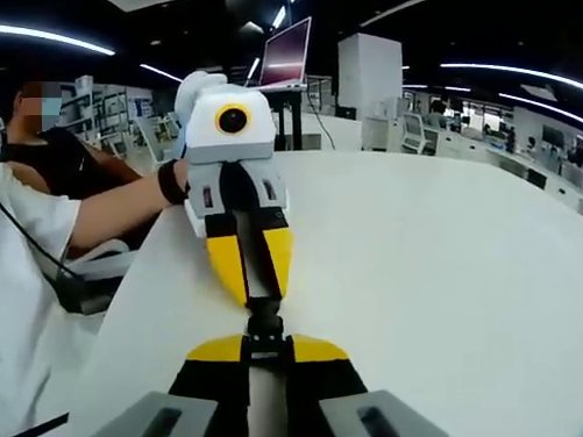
1. Estimate how far from the lens the buckle at x=264, y=323 is. Give it in cm.
13.2 cm
2. Range to the table at x=456, y=279 in cm?
16.7 cm
3. Tell me how far into the scene the monitor at x=288, y=56 sits, measured from the camera. Give it in cm.
68.3 cm
4. Between the spot at x=431, y=141 and the spot at x=381, y=127, what's closest to the camera?
the spot at x=431, y=141
5. Could you work out the distance between the table at x=456, y=279 and the buckle at x=264, y=323 in cm?
15.8 cm
